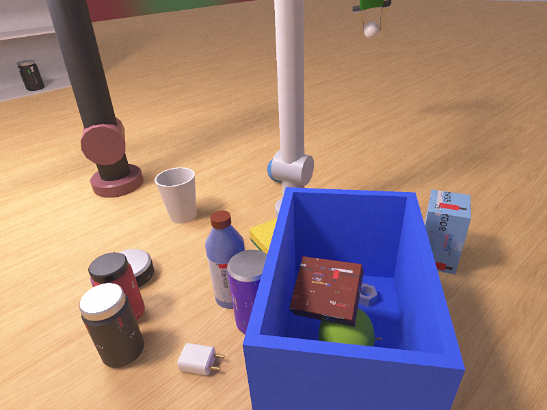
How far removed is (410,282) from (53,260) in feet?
2.196

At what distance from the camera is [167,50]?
102.23 inches

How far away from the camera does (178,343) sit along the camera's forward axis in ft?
1.868

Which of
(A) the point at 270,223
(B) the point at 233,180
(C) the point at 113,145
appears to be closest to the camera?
(A) the point at 270,223

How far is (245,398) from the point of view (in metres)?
0.492

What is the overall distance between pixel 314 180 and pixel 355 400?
25.32 inches

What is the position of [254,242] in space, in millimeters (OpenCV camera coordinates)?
(-38, 76, 755)

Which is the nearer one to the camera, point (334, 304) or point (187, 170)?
point (334, 304)

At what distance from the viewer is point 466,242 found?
0.730 meters

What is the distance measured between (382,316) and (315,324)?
0.106 meters

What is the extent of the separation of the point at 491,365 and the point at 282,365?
0.327m

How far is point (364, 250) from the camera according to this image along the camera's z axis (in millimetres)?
634

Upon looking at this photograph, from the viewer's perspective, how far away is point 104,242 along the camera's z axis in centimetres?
79.0

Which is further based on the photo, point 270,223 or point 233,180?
point 233,180

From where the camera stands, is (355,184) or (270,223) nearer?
(270,223)

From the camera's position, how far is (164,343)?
1.872 ft

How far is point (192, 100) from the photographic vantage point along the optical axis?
160.0 centimetres

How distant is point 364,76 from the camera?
176.5 centimetres

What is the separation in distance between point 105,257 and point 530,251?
2.440 ft

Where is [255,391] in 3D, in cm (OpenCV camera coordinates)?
(-1.9, 20.0, 40.3)

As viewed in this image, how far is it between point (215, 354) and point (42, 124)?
4.302 ft

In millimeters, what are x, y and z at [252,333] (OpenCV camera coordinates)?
(-21, 127, 372)

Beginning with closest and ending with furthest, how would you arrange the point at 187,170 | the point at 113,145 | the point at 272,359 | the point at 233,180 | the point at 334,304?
the point at 272,359 → the point at 334,304 → the point at 187,170 → the point at 113,145 → the point at 233,180
